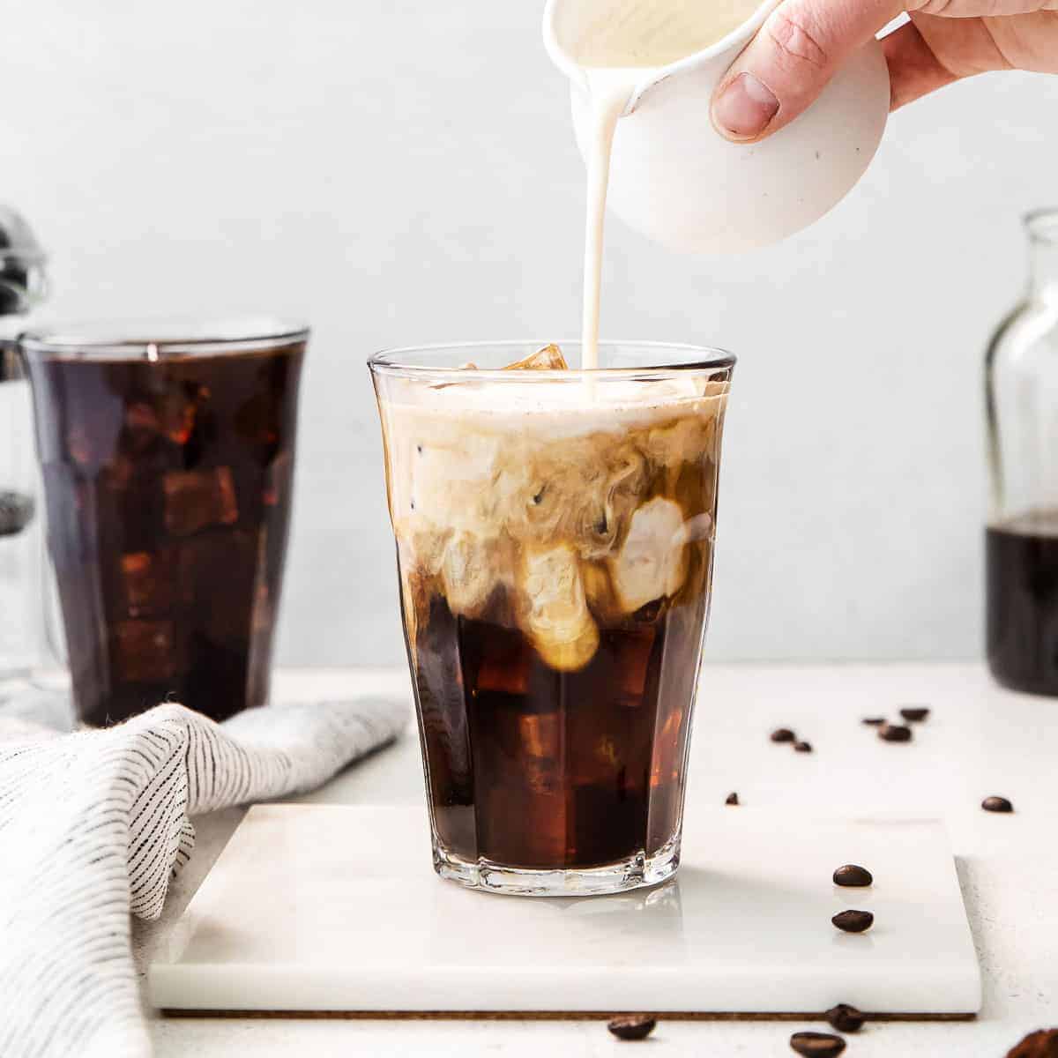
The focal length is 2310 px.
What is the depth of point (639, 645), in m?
0.532
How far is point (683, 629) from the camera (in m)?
0.542
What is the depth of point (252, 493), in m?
0.683
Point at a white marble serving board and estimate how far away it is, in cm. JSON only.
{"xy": [568, 951], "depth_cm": 50.2}
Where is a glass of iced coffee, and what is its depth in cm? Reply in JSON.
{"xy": [555, 599], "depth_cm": 52.3}
